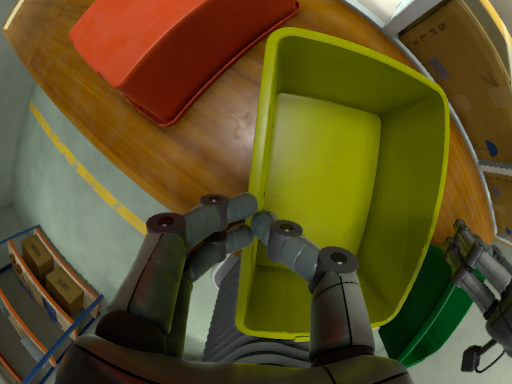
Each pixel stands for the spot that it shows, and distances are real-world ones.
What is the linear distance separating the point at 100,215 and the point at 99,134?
1.340 metres

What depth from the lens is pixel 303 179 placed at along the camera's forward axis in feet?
0.993

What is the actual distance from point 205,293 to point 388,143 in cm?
148.1

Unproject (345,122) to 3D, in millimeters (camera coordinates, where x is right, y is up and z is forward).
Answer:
(148, 115, 285)

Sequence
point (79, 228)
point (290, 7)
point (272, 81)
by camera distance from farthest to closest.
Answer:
point (79, 228) → point (290, 7) → point (272, 81)

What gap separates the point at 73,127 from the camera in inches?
42.10

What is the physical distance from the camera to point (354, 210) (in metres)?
0.313

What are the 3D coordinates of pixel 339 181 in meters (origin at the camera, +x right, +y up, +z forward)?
(0.138, 0.017, 0.303)

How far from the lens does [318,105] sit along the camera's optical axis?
0.922 ft

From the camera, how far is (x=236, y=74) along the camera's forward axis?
275 mm

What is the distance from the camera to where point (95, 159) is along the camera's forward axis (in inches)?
44.29

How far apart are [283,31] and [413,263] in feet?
1.019

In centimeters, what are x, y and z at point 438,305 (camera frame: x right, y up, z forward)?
(35.9, -22.3, 21.5)

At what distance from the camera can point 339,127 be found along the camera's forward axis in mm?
287

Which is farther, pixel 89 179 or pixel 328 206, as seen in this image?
pixel 89 179

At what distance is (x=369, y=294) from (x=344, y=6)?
0.551m

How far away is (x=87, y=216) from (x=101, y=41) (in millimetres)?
1688

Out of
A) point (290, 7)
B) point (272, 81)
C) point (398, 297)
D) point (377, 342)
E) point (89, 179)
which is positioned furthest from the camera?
point (377, 342)

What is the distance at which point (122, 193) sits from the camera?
3.850ft

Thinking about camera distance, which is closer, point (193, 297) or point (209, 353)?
point (209, 353)

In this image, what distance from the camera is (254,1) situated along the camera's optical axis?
0.170 meters

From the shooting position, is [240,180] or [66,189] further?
[66,189]

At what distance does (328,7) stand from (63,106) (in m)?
0.625
